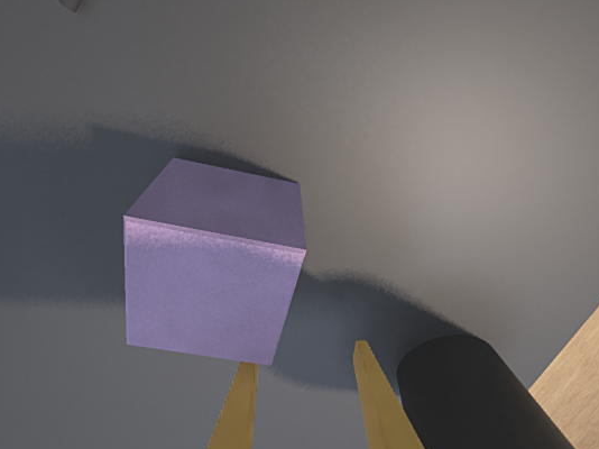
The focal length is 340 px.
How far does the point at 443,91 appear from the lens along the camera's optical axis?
0.110 metres

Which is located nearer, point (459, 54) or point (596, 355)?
point (459, 54)

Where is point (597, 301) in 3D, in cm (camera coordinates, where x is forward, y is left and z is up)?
(15.5, -12.9, -3.4)

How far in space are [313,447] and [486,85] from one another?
209 millimetres

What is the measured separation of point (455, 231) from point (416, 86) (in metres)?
0.057

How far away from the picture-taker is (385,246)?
0.449ft

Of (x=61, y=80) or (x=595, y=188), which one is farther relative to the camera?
(x=595, y=188)

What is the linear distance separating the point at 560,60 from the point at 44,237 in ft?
0.605

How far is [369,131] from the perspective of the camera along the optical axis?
0.115 meters

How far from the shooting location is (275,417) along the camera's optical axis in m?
0.190

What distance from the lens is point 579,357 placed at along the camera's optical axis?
4.415 ft

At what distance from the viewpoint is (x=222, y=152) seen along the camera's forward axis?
0.116 metres

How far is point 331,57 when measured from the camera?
10.4 centimetres

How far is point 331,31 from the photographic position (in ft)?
0.331

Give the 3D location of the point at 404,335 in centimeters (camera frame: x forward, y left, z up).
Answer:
(16.1, -4.8, -5.2)
